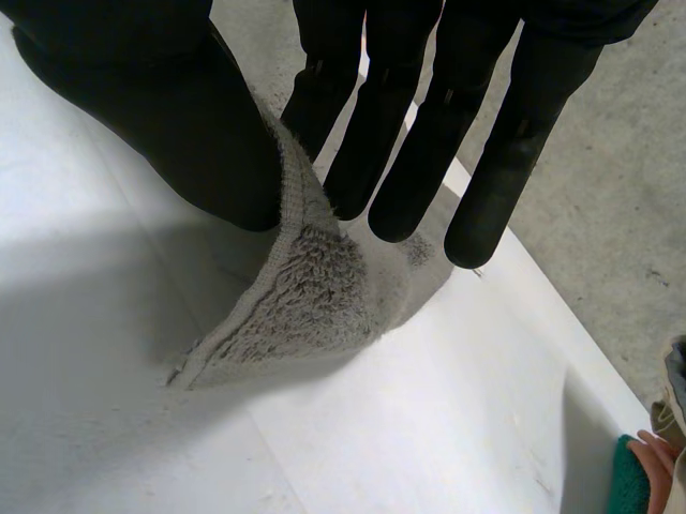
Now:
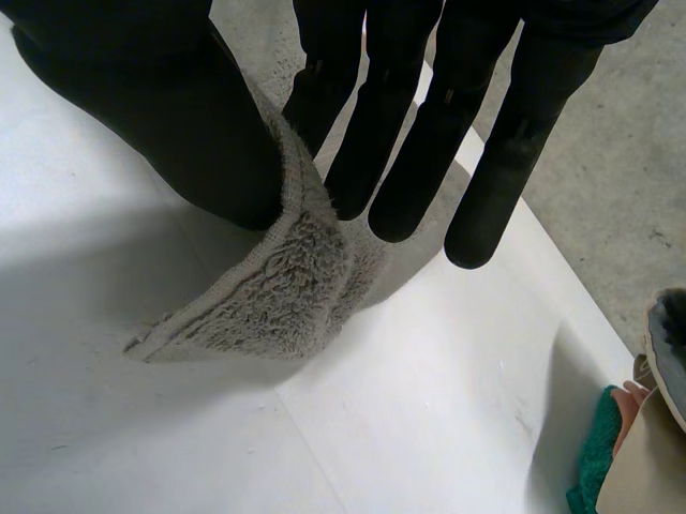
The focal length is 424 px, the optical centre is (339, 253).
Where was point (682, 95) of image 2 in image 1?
[668, 138]
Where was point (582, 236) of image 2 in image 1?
[579, 275]
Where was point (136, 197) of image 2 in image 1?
[128, 254]
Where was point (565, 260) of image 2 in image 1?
[562, 300]
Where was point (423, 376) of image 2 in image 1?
[439, 440]
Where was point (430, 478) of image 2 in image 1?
out of view
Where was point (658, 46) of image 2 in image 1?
[642, 92]
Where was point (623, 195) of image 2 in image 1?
[617, 234]
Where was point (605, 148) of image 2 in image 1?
[596, 188]
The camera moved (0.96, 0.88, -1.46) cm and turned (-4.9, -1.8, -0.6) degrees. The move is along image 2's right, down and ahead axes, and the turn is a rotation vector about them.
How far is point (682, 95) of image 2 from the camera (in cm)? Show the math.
Same point in image 1: (668, 138)
Lens distortion: small
Without the rotation = (668, 138) rotated by (4.9, 1.8, 0.6) degrees = (701, 98)
Disparity in x = 701 - 682 = 19 px
Pixels from centre = 701 - 339 = 362 px
Depth = (focal length * move right - pixels from centre * move ahead) / disparity = (424 * 0.96 - 362 * (-1.46)) / 19 = (407.04 - (-528.52)) / 19 = 935.56 / 19 = 49.2 cm
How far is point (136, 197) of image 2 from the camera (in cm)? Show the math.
Same point in image 1: (128, 254)
Lens distortion: small
Without the rotation = (128, 254) rotated by (4.9, 1.8, 0.6) degrees = (144, 216)
Disparity in y = 216 - 197 = 19 px
Pixels from centre = 216 - 253 = -37 px
Depth = (focal length * move down - pixels from centre * move ahead) / disparity = (424 * 0.88 - (-37) * (-1.46)) / 19 = (373.12 - 54.02) / 19 = 319.1 / 19 = 16.8 cm
